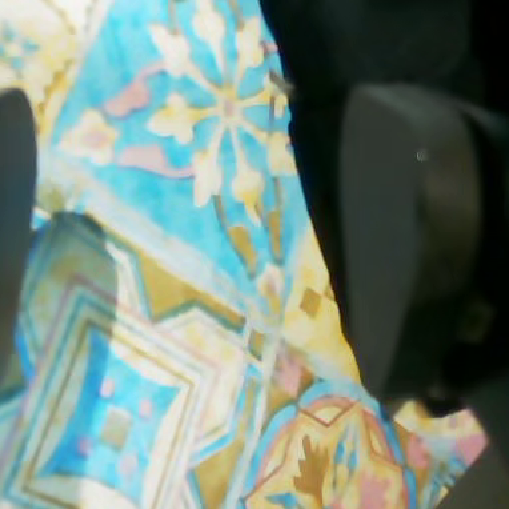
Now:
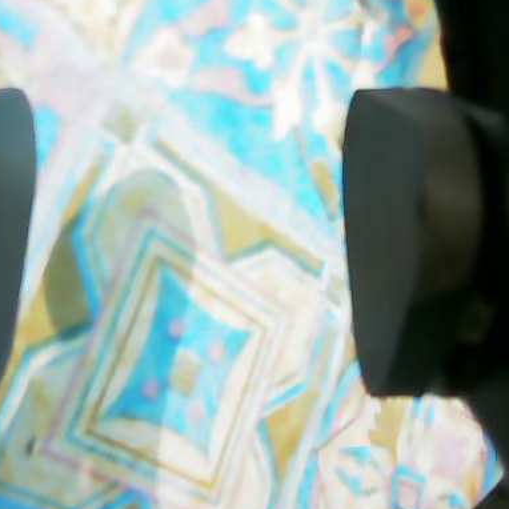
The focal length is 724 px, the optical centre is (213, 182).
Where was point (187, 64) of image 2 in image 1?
[111, 143]
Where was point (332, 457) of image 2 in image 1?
[260, 504]
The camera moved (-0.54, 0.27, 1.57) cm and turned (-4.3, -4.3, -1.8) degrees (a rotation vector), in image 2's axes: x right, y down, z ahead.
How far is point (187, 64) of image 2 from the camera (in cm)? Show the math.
Same point in image 1: (111, 143)
Lens distortion: small
Without the rotation = (111, 143) rotated by (4.3, 4.3, 1.8) degrees = (168, 86)
Disparity in y = 86 - 64 = 22 px
Pixels from centre = 86 - 182 = -96 px
Depth = (focal length * move down - pixels from centre * move ahead) / disparity = (724 * 0.27 - (-96) * 1.57) / 22 = (195.48 - (-150.72)) / 22 = 346.2 / 22 = 15.7 cm
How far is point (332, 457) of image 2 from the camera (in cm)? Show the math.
Same point in image 1: (260, 504)
Lens distortion: small
Without the rotation = (260, 504) rotated by (4.3, 4.3, 1.8) degrees = (304, 445)
Disparity in x = 304 - 332 = -28 px
Pixels from centre = 304 - 213 = 91 px
Depth = (focal length * move right - pixels from centre * move ahead) / disparity = (724 * (-0.54) - 91 * 1.57) / (-28) = (-390.96 - 142.87) / (-28) = -533.83 / (-28) = 19.1 cm
